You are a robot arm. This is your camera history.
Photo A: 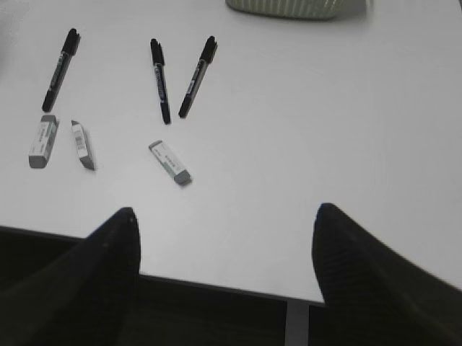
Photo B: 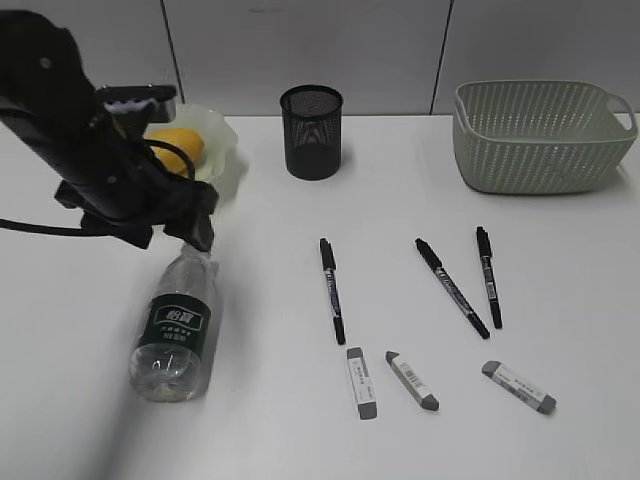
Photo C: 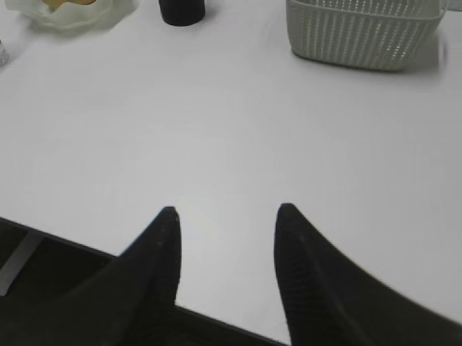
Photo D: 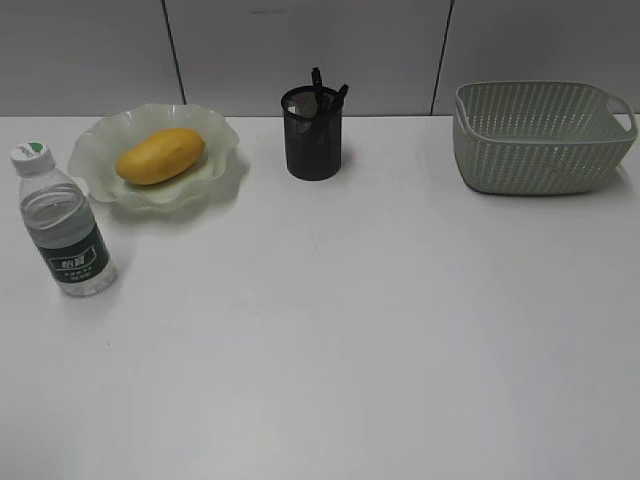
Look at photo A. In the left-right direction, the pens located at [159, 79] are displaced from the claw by 0.079 meters left.
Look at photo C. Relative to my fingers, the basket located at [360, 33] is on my right.
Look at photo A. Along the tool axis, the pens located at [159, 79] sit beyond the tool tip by 0.334 meters.
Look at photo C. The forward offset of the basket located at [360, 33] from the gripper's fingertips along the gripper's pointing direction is 0.374 meters.
